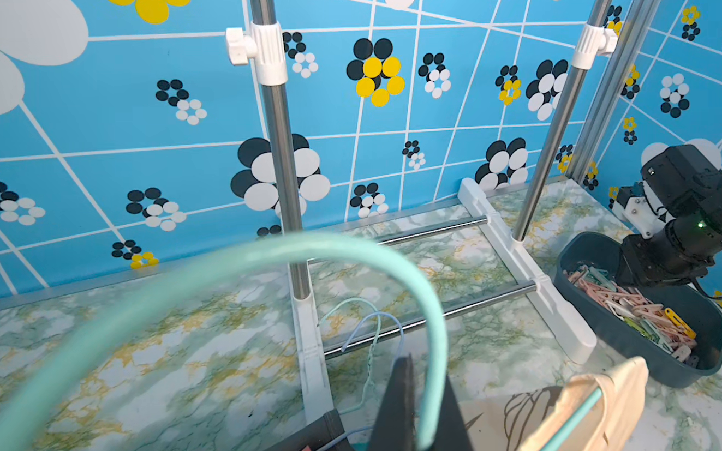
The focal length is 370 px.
Which is farther away in this picture, pixel (x=674, y=44) or pixel (x=666, y=389)?
=> pixel (x=674, y=44)
i need the depth for pixel (x=135, y=170)
In centimeters, please. A rough figure will do. Just the number.
=> 59
Which is farther away in this picture, pixel (x=485, y=1) or pixel (x=601, y=127)?
=> pixel (x=601, y=127)
How much distance separates the camera from pixel (x=597, y=235) (centimeters)? A rough figure will do. Just the number.
=> 65
How far from the camera would you say pixel (x=263, y=299) is (centimeters)? A rough figure will do. Just the number.
=> 62
If you stretched a string from pixel (x=485, y=1) straight to pixel (x=674, y=44), how long would it be (centimeters)? A rough figure will do. Just the number.
=> 42
Pixel (x=601, y=127) and pixel (x=597, y=235): distance (centimeters)? A rough figure will do. Just the number.
=> 32
